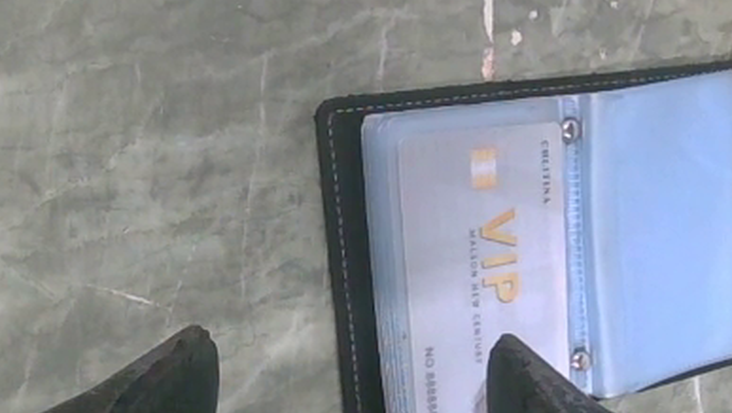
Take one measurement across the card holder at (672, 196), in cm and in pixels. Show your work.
Real span ≈ 10.1 cm
Edge pixels: (616, 72), (646, 389)
Span in pixels = √((646 − 616)² + (389 − 72)²) = 318 px
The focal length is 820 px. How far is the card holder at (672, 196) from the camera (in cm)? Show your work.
Depth = focal length × real span / span in pixels = 820 × 10.1 / 318 = 26.0 cm
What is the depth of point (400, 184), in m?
0.21
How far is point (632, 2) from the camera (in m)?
0.25
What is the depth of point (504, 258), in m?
0.23
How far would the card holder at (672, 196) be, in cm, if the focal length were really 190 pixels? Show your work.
Depth = focal length × real span / span in pixels = 190 × 10.1 / 318 = 6.0 cm
